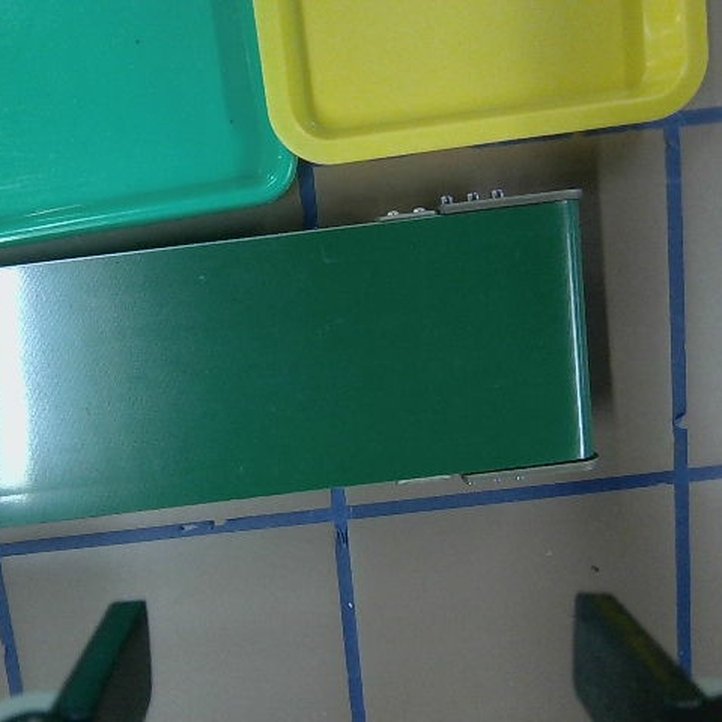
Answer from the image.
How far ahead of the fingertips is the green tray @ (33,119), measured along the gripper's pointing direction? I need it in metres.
about 0.301 m
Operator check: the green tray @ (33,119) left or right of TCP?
left
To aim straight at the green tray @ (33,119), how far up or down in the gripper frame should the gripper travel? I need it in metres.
0.178 m up
